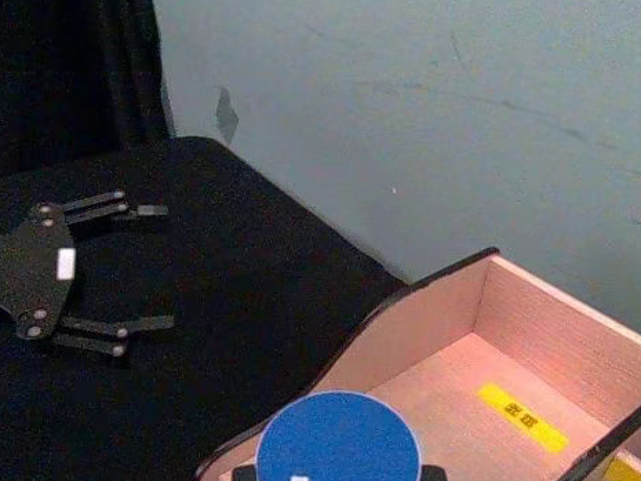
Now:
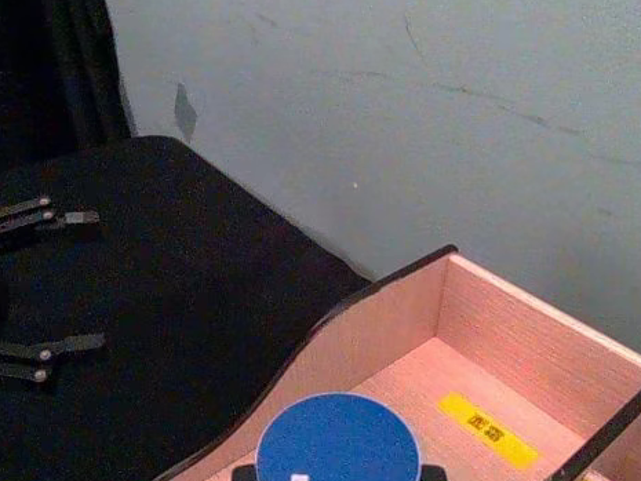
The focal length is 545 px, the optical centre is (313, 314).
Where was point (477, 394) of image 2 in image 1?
[513, 385]
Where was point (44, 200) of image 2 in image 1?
[119, 193]
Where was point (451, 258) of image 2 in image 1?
[493, 259]
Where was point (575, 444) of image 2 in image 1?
[602, 431]
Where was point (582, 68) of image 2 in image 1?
[620, 88]
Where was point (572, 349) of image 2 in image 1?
[605, 345]
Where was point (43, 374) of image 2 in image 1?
[120, 349]
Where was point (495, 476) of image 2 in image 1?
[530, 458]
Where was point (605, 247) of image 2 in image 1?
[636, 254]
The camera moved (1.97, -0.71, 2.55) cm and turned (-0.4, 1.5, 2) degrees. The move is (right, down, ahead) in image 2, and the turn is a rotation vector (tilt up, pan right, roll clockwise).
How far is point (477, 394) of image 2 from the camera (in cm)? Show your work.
Same point in image 1: (513, 385)
Lens distortion: small
Corrected for the turn = (513, 385) rotated by (0.4, -1.5, -2) degrees = (499, 374)
Disparity in x = 499 - 477 = 22 px
Pixels from centre = 499 - 313 = 186 px
Depth = (focal length · move right - pixels from centre · move ahead) / disparity = (545 · 1.97 - 186 · 2.55) / 22 = (1073.65 - 474.3) / 22 = 599.35 / 22 = 27.2 cm
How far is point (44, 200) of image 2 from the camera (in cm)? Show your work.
Same point in image 1: (119, 193)
Lens distortion: small
Corrected for the turn = (119, 193) rotated by (0.4, -1.5, -2) degrees = (98, 195)
Disparity in x = 98 - 44 = 54 px
Pixels from centre = 98 - 313 = -215 px
Depth = (focal length · move right - pixels from centre · move ahead) / disparity = (545 · 1.97 - (-215) · 2.55) / 54 = (1073.65 - (-548.25)) / 54 = 1621.9 / 54 = 30.0 cm
